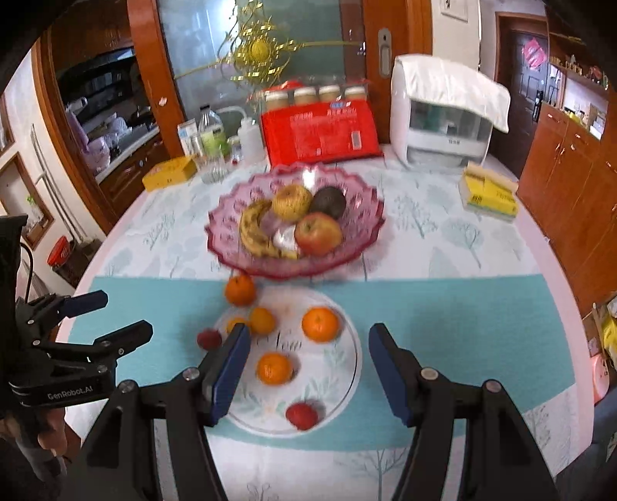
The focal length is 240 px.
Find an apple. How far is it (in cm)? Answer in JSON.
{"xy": [318, 234], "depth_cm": 32.1}
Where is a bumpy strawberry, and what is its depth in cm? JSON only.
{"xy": [300, 414], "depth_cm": 20.7}
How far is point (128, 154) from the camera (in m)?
1.127
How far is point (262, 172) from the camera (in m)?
0.575
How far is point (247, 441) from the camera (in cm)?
21.0
